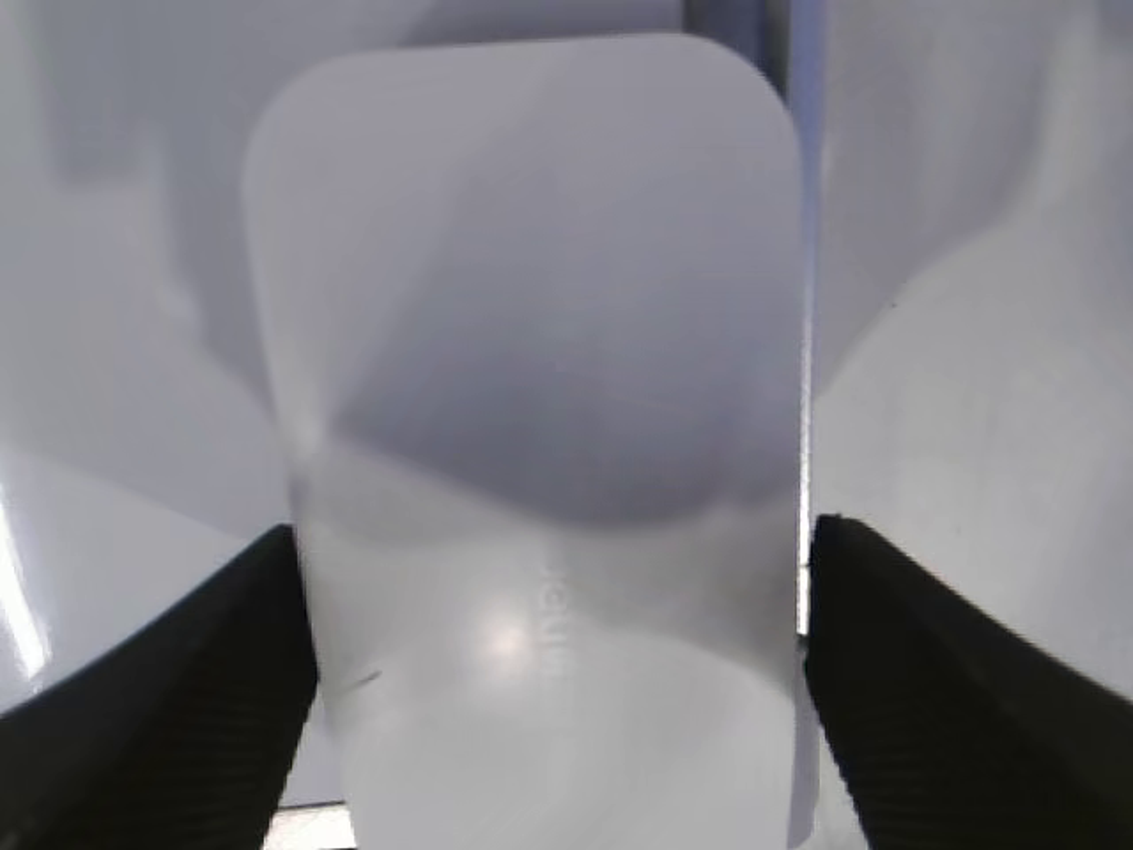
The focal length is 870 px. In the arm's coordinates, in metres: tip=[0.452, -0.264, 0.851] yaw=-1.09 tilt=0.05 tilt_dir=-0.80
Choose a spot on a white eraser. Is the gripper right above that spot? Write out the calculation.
White eraser: at (533, 408)
Where the gripper would land: (562, 575)
Gap right in the image: about -0.004 m
Gap up in the image: about 0.029 m
Image right, in the arm's axes = (cos(yaw), sin(yaw)) = (cos(-1.09), sin(-1.09)) = (0.462, -0.887)
Image up, in the arm's axes = (-sin(yaw), cos(yaw)) = (0.887, 0.462)
Move = gap right * image right + gap up * image up = -0.004 * (0.462, -0.887) + 0.029 * (0.887, 0.462) = (0.024, 0.017) m
Target = tip + move = (0.452, -0.264) + (0.024, 0.017) = (0.476, -0.247) m
Length of the move = sqrt(0.024^2 + 0.017^2) = 0.029 m
Lined up (within 0.02 m)? 0.029 >= 0.02, so no
